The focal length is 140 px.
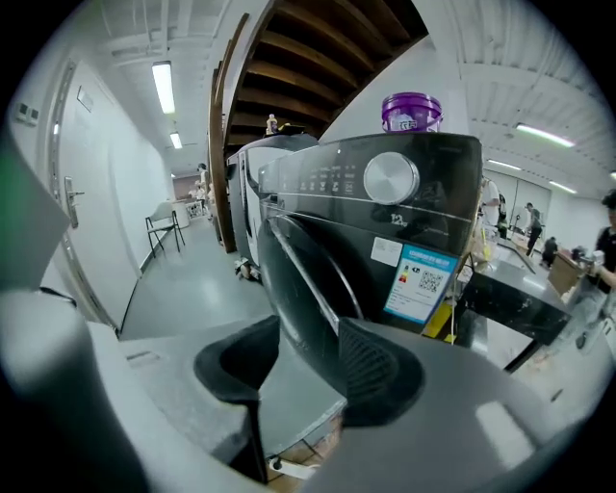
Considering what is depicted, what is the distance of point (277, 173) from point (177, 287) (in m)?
1.540

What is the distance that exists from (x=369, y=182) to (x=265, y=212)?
0.386 meters

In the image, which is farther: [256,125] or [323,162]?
[256,125]

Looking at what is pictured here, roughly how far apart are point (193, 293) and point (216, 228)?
116.9 centimetres

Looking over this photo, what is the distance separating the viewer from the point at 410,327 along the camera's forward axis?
0.594 feet

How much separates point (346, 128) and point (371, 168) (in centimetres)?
184.9

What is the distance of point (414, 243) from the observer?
0.518 ft

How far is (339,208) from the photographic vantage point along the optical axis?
228mm

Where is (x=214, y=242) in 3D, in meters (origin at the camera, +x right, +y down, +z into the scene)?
(-1.555, -0.084, 2.143)

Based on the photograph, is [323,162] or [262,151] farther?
[262,151]

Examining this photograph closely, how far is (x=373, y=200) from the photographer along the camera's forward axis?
0.600 feet

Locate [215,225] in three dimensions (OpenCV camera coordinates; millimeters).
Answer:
(-1410, -323, 1956)

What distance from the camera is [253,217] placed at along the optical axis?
33.58 inches

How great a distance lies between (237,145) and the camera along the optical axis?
4.607ft

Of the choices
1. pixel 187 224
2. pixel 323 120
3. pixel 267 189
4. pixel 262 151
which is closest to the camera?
pixel 267 189

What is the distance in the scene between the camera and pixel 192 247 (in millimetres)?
1951

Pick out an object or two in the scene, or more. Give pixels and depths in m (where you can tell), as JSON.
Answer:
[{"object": "purple tub", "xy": [411, 111]}, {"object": "round door", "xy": [308, 259], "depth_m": 0.261}]

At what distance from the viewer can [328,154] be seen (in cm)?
21.6
